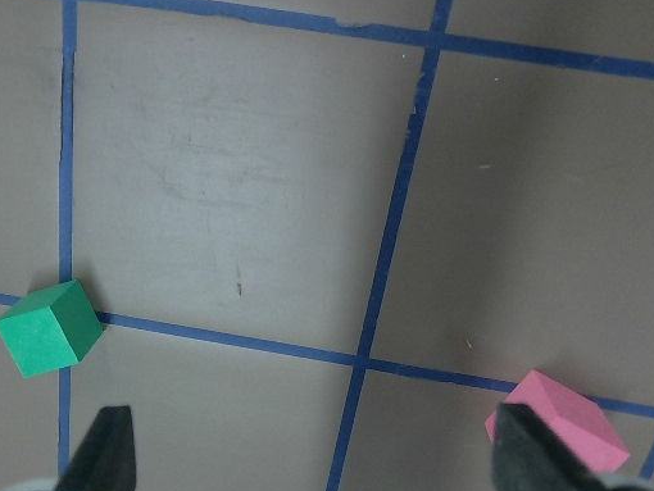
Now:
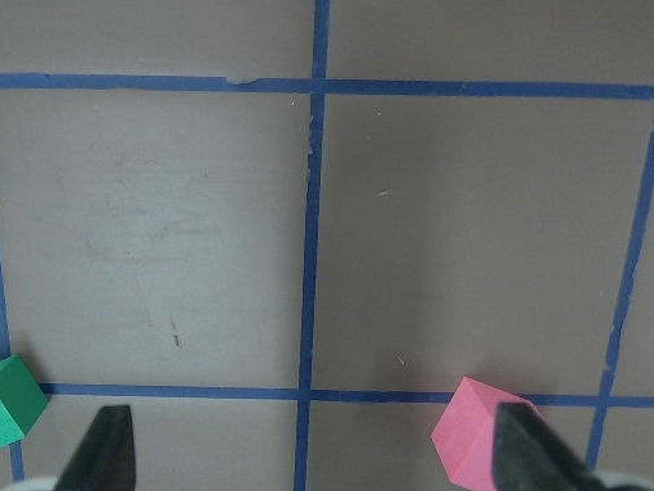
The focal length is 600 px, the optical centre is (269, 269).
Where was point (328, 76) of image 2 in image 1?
[448, 30]
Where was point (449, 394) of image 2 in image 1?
[512, 384]
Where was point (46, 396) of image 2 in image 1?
[102, 325]
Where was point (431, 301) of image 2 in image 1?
[512, 288]
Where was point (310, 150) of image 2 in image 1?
[414, 110]
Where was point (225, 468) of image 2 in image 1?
[268, 421]
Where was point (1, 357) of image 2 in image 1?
[62, 280]
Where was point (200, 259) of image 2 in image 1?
[277, 210]
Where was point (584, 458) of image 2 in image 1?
[640, 469]
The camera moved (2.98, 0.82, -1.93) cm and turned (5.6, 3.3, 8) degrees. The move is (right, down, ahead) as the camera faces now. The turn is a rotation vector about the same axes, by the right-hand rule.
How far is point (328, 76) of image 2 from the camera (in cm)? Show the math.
In image 1: (448, 30)
Lens distortion: small
Corrected for the turn = (448, 30) rotated by (-5.6, -3.3, -8) degrees = (376, 79)
Parallax in x = 376 - 328 = 48 px
Pixels from centre = 376 - 269 = 107 px
Depth = (focal length · move right - pixels from centre · move ahead) / parallax = (600 · 2.98 - 107 · (-1.93)) / 48 = (1788 - (-206.51)) / 48 = 1994.51 / 48 = 41.6 cm
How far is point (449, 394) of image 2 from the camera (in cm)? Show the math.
In image 1: (512, 384)
Lens distortion: small
Corrected for the turn = (512, 384) rotated by (-5.6, -3.3, -8) degrees = (495, 410)
Parallax in x = 495 - 449 = 46 px
Pixels from centre = 495 - 269 = 226 px
Depth = (focal length · move right - pixels from centre · move ahead) / parallax = (600 · 2.98 - 226 · (-1.93)) / 46 = (1788 - (-436.18)) / 46 = 2224.18 / 46 = 48.4 cm
